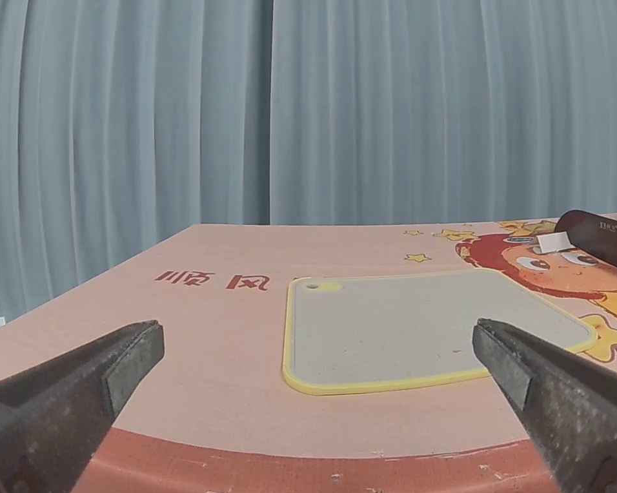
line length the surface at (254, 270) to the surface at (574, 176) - 1375 mm
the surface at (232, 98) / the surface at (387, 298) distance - 1018 mm
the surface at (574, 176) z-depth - 1144 mm
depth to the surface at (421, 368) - 237 mm
